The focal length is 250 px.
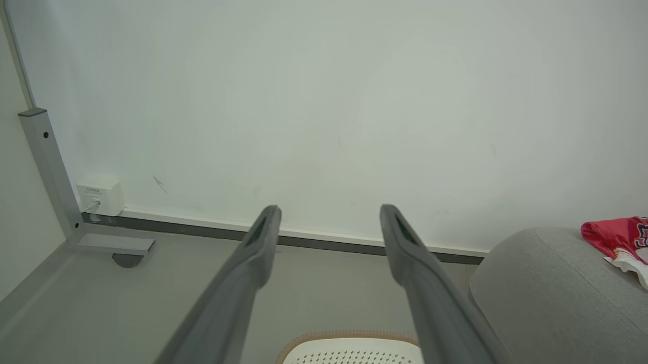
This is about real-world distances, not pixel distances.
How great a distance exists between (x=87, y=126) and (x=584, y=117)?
131.2cm

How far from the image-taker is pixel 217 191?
2.290 ft

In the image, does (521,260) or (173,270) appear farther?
(173,270)

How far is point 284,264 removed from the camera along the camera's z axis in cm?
74.7

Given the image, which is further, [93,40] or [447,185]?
[447,185]

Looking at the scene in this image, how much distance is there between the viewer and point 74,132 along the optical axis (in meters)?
0.59

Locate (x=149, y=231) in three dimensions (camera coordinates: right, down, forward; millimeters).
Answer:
(-527, 115, 730)

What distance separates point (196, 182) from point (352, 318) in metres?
0.56

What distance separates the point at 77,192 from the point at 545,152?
130.9cm

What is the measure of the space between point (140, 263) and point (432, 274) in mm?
791

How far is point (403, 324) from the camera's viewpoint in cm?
64.7

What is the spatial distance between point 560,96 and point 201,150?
3.102 ft

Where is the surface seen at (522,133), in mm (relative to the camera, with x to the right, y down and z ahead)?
(545, -164, 660)

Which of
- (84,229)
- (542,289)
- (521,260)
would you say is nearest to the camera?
(542,289)

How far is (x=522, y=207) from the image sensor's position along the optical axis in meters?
0.79

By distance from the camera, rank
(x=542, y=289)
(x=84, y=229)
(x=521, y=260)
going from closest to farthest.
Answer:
(x=542, y=289), (x=521, y=260), (x=84, y=229)

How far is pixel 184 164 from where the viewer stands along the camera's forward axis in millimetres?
650

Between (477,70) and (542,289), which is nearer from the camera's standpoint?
(542,289)

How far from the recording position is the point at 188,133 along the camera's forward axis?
61.1cm

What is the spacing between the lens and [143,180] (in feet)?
2.19

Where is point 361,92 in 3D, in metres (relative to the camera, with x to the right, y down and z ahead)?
(0.090, -0.241, 0.588)

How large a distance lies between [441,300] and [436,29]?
64.4cm

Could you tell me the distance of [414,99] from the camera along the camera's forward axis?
0.60 m
